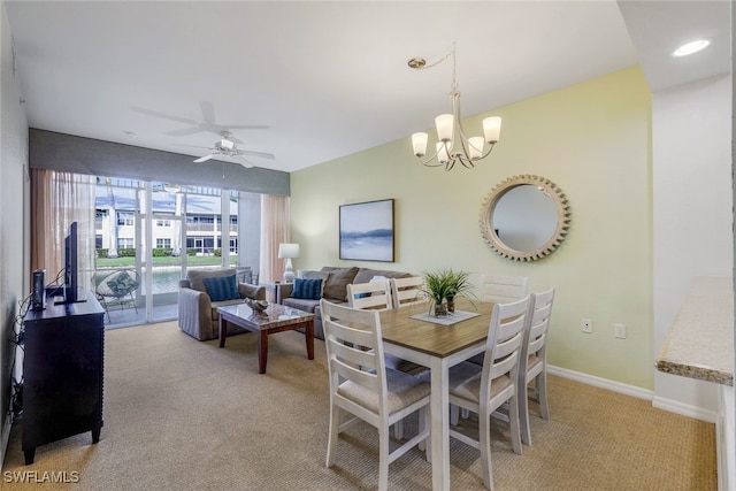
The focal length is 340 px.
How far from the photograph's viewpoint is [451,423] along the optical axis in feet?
7.63

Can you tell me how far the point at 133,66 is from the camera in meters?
2.69

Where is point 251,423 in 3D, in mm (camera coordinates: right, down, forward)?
(-815, 1244, 2346)

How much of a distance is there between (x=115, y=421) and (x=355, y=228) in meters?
3.56

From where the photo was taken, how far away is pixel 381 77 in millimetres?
2871

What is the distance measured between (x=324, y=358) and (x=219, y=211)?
12.3 ft

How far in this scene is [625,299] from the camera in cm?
278

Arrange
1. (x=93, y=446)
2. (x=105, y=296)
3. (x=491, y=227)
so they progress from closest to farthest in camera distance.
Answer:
(x=93, y=446), (x=491, y=227), (x=105, y=296)

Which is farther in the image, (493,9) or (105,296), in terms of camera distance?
(105,296)

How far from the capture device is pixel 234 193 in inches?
244

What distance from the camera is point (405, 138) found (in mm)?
4473

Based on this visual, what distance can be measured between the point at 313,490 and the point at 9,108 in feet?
10.2

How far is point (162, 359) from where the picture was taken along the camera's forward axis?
360 cm

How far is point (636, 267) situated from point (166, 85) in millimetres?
4306

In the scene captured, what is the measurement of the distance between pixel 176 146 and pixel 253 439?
4276 millimetres

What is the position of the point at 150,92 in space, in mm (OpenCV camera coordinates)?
(-2045, -1435, 3152)

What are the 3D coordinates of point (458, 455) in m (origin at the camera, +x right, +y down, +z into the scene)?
(0.54, 1.26, 2.00)

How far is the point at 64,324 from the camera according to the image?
2066mm

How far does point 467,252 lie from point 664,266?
1698mm

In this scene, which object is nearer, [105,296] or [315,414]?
[315,414]

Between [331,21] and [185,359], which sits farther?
[185,359]

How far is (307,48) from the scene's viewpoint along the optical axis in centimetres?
246

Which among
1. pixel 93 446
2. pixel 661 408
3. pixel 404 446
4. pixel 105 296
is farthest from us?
pixel 105 296
